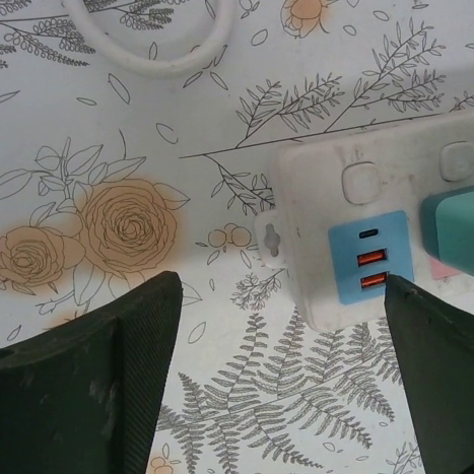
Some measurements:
Q: Suppose you tipped the photo onto its side so its top edge faced right. Which of the white power strip or the blue USB block at pixel column 370, row 248 would sit nearer the left edge?
A: the blue USB block
Q: Hit the blue USB block at pixel column 370, row 248 from its right side, as seen in the image: would it move toward the picture's middle?
A: yes
